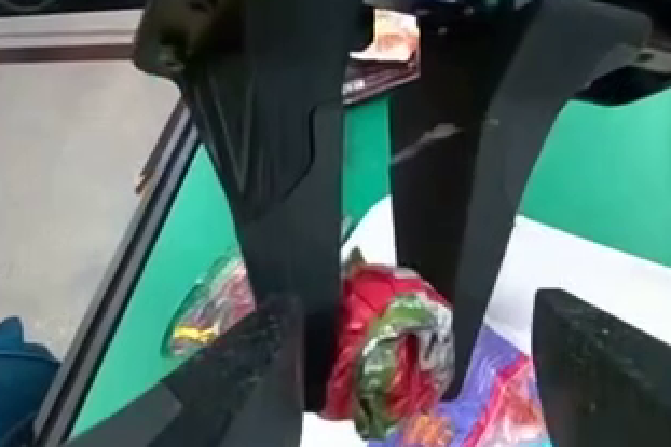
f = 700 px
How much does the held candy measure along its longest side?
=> 3.0 cm
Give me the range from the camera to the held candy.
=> 11.7 cm
